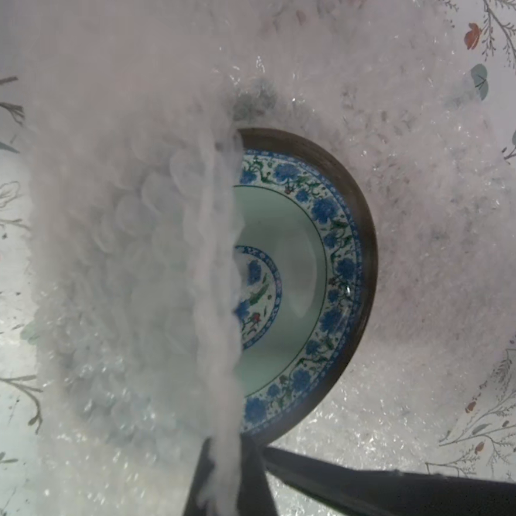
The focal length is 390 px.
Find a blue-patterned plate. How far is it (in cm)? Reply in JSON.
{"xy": [306, 252], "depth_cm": 19.3}
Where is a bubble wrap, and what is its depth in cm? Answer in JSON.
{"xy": [212, 8], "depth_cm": 15.1}
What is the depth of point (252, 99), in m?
0.17
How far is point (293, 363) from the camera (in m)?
0.20
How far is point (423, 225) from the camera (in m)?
0.23
